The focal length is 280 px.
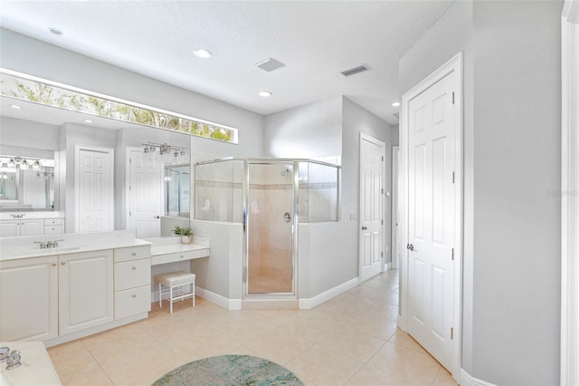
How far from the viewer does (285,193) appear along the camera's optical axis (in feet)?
12.0

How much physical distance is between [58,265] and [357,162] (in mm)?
3861

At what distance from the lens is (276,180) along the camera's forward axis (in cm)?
369

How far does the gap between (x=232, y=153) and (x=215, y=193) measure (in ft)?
3.11

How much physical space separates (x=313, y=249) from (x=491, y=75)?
2527 millimetres

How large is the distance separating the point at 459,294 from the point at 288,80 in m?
2.92

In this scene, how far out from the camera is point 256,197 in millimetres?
3604

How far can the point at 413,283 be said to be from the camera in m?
2.72

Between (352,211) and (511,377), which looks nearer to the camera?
(511,377)

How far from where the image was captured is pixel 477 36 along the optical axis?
1.95m

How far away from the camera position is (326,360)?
2.35 metres

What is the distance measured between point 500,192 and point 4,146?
13.0ft

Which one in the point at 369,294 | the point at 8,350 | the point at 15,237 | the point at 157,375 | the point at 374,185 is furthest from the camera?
the point at 374,185

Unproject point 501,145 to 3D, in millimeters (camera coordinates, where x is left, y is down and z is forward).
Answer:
(-1418, -317, 1869)

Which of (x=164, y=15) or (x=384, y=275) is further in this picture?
(x=384, y=275)

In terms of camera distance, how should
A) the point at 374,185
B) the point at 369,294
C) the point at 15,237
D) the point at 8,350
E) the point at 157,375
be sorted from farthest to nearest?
the point at 374,185, the point at 369,294, the point at 15,237, the point at 157,375, the point at 8,350

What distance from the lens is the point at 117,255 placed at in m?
2.88

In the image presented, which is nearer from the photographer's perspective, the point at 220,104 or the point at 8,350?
the point at 8,350

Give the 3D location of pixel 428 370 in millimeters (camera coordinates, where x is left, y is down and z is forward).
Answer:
(-1105, 1407, 2225)

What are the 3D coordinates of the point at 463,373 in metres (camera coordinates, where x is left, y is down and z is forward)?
(-1.25, 1.30, 2.01)

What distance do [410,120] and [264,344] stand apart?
2.58 metres

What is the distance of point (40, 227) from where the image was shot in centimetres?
266

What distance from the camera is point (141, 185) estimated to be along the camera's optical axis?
11.0 ft
